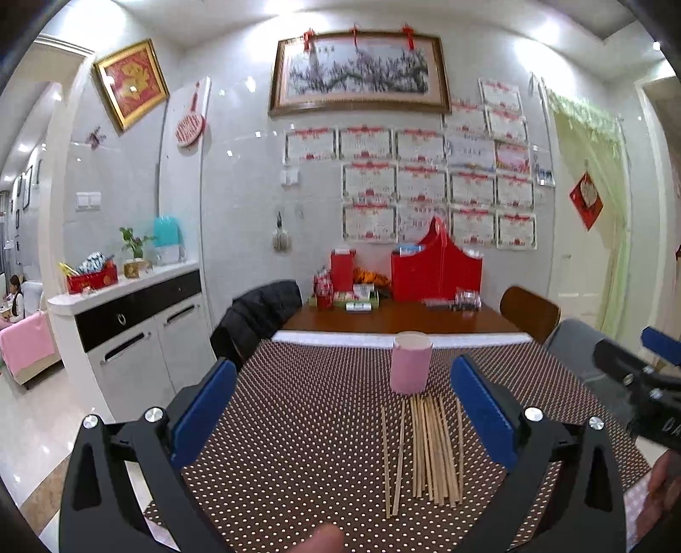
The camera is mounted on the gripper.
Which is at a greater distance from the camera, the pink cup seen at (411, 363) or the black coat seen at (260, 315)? the black coat
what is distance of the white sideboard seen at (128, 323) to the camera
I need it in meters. 0.822 m
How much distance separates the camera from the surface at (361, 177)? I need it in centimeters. 122.0 cm
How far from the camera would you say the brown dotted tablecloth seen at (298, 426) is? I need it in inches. 16.1 in
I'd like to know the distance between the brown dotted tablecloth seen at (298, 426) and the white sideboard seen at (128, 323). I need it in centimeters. 92.5 cm
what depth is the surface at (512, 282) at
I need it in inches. 49.2 in
